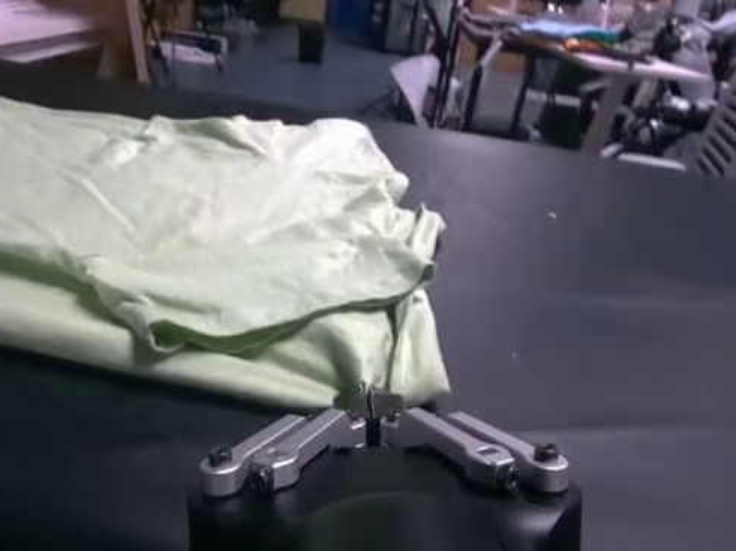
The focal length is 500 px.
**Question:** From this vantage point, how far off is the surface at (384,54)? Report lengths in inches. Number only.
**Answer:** 229.5

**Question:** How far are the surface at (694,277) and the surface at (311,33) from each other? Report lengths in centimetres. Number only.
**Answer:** 518.4

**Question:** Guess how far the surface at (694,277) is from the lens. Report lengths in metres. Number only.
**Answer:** 0.400

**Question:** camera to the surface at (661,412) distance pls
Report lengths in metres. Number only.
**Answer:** 0.267

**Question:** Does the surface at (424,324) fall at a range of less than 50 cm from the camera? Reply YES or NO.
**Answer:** YES

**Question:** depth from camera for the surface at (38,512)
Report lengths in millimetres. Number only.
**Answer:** 179

